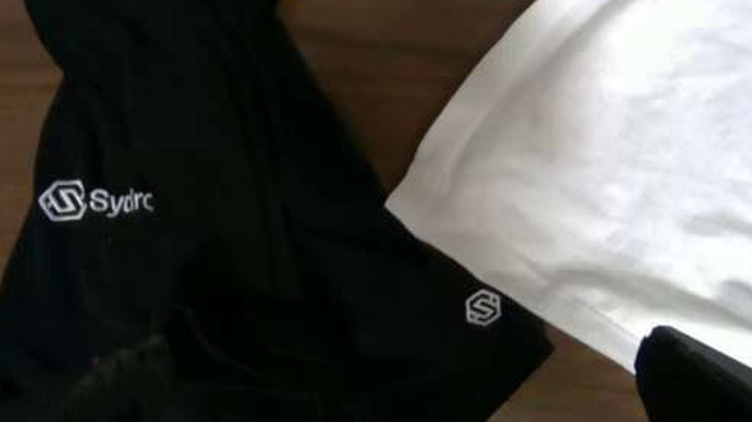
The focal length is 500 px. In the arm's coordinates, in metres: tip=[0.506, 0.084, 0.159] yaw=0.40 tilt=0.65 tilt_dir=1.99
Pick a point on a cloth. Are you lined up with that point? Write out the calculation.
Cloth: at (647, 184)
Where the gripper would land if lowered vertically: (408, 307)
Offset right in the image ≈ 0.128 m
Offset up in the image ≈ 0.065 m
Image right, in the arm's axes = (cos(yaw), sin(yaw)) = (cos(0.40), sin(0.40)) = (0.921, 0.389)
Image up, in the arm's axes = (-sin(yaw), cos(yaw)) = (-0.389, 0.921)
Move = offset right · image right + offset up · image up = 0.128 · (0.921, 0.389) + 0.065 · (-0.389, 0.921) = (0.093, 0.110) m
New position = tip + move = (0.506, 0.084) + (0.093, 0.110) = (0.599, 0.194) m
Distance to move = √(0.093² + 0.110²) = 0.144 m
Lined up (within 0.02 m)? 0.144 ≥ 0.02, so no
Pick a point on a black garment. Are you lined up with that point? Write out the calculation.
Black garment: at (211, 234)
Where the gripper would land if lowered vertically: (408, 307)
Offset right in the image ≈ -0.099 m
Offset up in the image ≈ 0.034 m
Image right, in the arm's axes = (cos(yaw), sin(yaw)) = (cos(0.40), sin(0.40)) = (0.921, 0.389)
Image up, in the arm's axes = (-sin(yaw), cos(yaw)) = (-0.389, 0.921)
Move = offset right · image right + offset up · image up = -0.099 · (0.921, 0.389) + 0.034 · (-0.389, 0.921) = (-0.104, -0.007) m
New position = tip + move = (0.506, 0.084) + (-0.104, -0.007) = (0.402, 0.077) m
Distance to move = √((-0.104)² + (-0.007)²) = 0.104 m
Lined up (within 0.02 m)? 0.104 ≥ 0.02, so no
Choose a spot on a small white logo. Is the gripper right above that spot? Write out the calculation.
Small white logo: at (63, 202)
Where the gripper would land if lowered vertically: (408, 307)
Offset right in the image ≈ -0.181 m
Offset up in the image ≈ 0.050 m
Image right, in the arm's axes = (cos(yaw), sin(yaw)) = (cos(0.40), sin(0.40)) = (0.921, 0.389)
Image up, in the arm's axes = (-sin(yaw), cos(yaw)) = (-0.389, 0.921)
Move = offset right · image right + offset up · image up = -0.181 · (0.921, 0.389) + 0.050 · (-0.389, 0.921) = (-0.186, -0.024) m
New position = tip + move = (0.506, 0.084) + (-0.186, -0.024) = (0.320, 0.060) m
Distance to move = √((-0.186)² + (-0.024)²) = 0.188 m
Lined up (within 0.02 m)? 0.188 ≥ 0.02, so no
